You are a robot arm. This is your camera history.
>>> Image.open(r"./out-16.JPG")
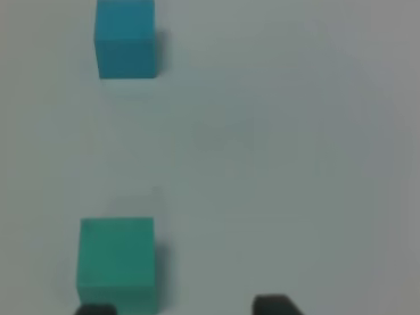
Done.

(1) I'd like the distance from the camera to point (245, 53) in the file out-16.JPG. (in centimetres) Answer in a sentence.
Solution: The camera is separated from point (245, 53) in the file out-16.JPG by 50.5 cm.
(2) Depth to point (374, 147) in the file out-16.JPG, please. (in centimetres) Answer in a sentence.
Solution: Measured from the camera, point (374, 147) in the file out-16.JPG is 45.5 cm away.
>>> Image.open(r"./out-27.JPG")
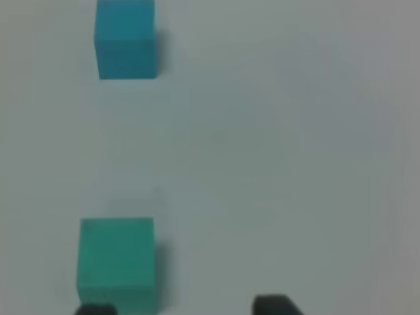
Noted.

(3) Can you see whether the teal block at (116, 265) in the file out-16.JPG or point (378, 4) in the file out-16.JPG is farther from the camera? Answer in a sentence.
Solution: Of the teal block at (116, 265) in the file out-16.JPG and point (378, 4) in the file out-16.JPG, the one farther from the camera is point (378, 4) in the file out-16.JPG.
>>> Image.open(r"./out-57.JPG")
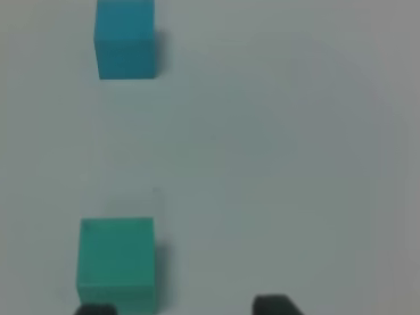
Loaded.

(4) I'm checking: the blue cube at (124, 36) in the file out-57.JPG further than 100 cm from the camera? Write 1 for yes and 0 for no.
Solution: 0
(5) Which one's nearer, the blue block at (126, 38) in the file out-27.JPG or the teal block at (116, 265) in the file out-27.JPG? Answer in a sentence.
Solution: In the comparison between the blue block at (126, 38) in the file out-27.JPG and the teal block at (116, 265) in the file out-27.JPG, the closer to the camera is the teal block.
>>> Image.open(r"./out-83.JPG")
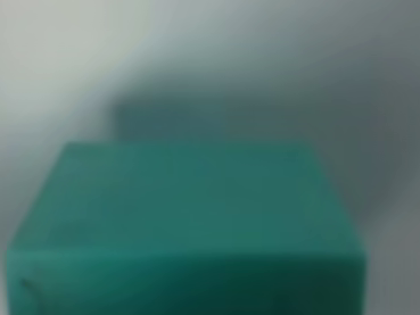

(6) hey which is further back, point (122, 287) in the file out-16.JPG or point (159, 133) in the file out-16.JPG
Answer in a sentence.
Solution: Out of point (122, 287) in the file out-16.JPG and point (159, 133) in the file out-16.JPG, the one further from the camera is point (159, 133) in the file out-16.JPG.
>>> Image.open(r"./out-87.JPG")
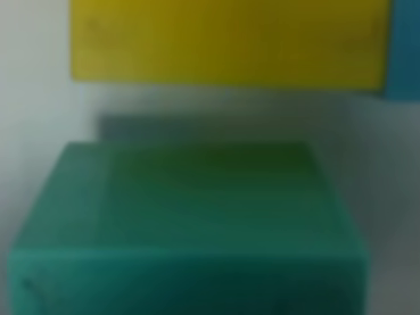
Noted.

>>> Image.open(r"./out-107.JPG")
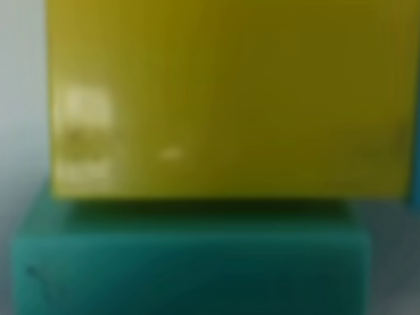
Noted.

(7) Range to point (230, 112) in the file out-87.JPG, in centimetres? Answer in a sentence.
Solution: The photo places point (230, 112) in the file out-87.JPG at a depth of 13.5 cm.
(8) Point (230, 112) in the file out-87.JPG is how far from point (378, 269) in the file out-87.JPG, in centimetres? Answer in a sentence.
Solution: Point (378, 269) in the file out-87.JPG and point (230, 112) in the file out-87.JPG sit about 4.4 cm from each other.
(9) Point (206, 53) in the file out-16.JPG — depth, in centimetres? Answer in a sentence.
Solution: The distance between the lens and point (206, 53) in the file out-16.JPG is 50.3 cm.
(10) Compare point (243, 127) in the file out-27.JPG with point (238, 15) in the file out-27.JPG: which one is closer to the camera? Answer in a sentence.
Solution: Checking point (243, 127) in the file out-27.JPG against point (238, 15) in the file out-27.JPG, the one with less depth is point (243, 127) in the file out-27.JPG.
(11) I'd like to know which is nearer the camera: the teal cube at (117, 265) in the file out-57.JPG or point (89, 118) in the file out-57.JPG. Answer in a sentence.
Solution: Comparing how far the teal cube at (117, 265) in the file out-57.JPG and point (89, 118) in the file out-57.JPG are from the camera, the nearer is the teal cube at (117, 265) in the file out-57.JPG.
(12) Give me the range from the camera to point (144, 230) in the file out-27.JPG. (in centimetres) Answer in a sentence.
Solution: From where the picture was taken, point (144, 230) in the file out-27.JPG is about 36.2 cm away.
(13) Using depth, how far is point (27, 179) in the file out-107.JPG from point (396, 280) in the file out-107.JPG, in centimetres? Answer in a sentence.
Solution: The straight-line distance between point (27, 179) in the file out-107.JPG and point (396, 280) in the file out-107.JPG is 7.0 cm.
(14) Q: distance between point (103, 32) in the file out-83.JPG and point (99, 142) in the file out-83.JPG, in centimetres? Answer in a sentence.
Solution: Going straight from point (103, 32) in the file out-83.JPG to point (99, 142) in the file out-83.JPG covers 2.1 cm.
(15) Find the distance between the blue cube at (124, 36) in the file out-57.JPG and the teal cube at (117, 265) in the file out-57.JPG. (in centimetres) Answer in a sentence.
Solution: Taking depth into account, the blue cube at (124, 36) in the file out-57.JPG and the teal cube at (117, 265) in the file out-57.JPG are 17.0 cm apart.
